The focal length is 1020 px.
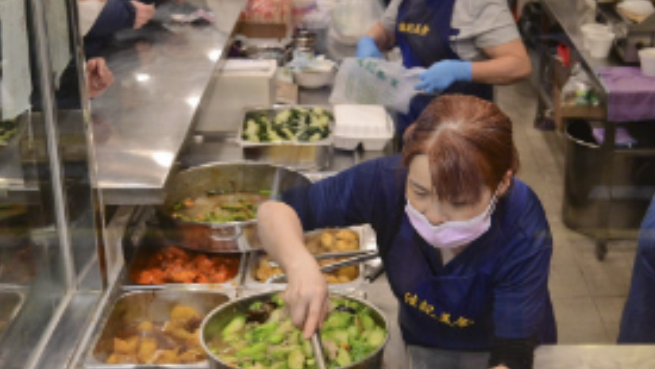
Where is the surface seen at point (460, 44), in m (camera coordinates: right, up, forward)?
(0.57, 0.60, 4.37)

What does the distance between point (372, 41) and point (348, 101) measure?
36 cm

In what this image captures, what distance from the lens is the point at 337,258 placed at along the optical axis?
2.88m

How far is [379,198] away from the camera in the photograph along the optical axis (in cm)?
256

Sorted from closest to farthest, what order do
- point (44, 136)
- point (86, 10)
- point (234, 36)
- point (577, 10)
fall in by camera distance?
1. point (44, 136)
2. point (86, 10)
3. point (234, 36)
4. point (577, 10)

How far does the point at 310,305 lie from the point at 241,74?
8.37 ft

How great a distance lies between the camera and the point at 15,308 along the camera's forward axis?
2.50m

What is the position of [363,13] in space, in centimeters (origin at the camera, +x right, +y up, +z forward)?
(19, 90, 545)

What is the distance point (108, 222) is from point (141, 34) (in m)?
1.65

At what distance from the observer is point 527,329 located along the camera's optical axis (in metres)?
2.38

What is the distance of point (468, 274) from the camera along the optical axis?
2494 mm

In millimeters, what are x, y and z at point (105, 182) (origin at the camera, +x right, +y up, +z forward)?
(-619, 4, 2926)

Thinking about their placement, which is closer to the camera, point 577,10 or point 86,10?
point 86,10

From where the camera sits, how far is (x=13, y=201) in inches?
99.8

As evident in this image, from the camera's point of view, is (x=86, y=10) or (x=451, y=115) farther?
(x=86, y=10)

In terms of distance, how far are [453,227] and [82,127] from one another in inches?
42.0

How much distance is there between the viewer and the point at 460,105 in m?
2.26

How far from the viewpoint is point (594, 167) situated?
5.99 meters

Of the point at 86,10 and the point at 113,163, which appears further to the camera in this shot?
the point at 86,10

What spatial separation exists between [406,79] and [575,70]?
7.77 ft

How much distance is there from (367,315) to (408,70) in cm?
196

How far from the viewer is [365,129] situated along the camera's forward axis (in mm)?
4165

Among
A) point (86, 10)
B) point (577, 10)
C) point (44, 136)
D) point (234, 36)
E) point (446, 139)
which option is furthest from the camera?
point (577, 10)
